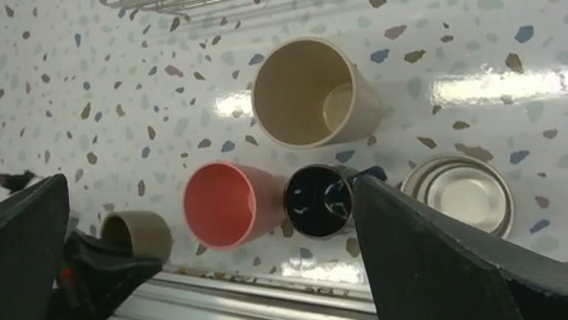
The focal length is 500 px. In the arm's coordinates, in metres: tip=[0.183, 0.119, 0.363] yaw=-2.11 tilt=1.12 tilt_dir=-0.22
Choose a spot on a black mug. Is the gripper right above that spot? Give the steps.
Black mug: pixel (317, 200)
Going straight down, the gripper lands at: (430, 197)
Offset right in the image ~ -0.078 m
Offset up in the image ~ -0.002 m
Image right, in the arm's axes = (cos(yaw), sin(yaw)) = (cos(-2.11), sin(-2.11)) = (-0.513, -0.858)
Image up, in the arm's axes = (-sin(yaw), cos(yaw)) = (0.858, -0.513)
Move = offset right * image right + offset up * image up = -0.078 * (-0.513, -0.858) + (-0.002) * (0.858, -0.513) = (0.038, 0.068) m
Target = tip + move = (0.183, 0.119) + (0.038, 0.068) = (0.221, 0.187) m
Length of the move = sqrt(0.038**2 + 0.068**2) = 0.078 m
Lined up (within 0.02 m)? 0.078 >= 0.02, so no
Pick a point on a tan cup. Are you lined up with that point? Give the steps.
Tan cup: pixel (142, 234)
Going straight down, the gripper lands at: (430, 197)
Offset right in the image ~ -0.235 m
Offset up in the image ~ -0.033 m
Image right, in the arm's axes = (cos(yaw), sin(yaw)) = (cos(-2.11), sin(-2.11)) = (-0.513, -0.858)
Image up, in the arm's axes = (-sin(yaw), cos(yaw)) = (0.858, -0.513)
Move = offset right * image right + offset up * image up = -0.235 * (-0.513, -0.858) + (-0.033) * (0.858, -0.513) = (0.092, 0.219) m
Target = tip + move = (0.183, 0.119) + (0.092, 0.219) = (0.275, 0.338) m
Length of the move = sqrt(0.092**2 + 0.219**2) = 0.238 m
Lined up (within 0.02 m)? 0.238 >= 0.02, so no
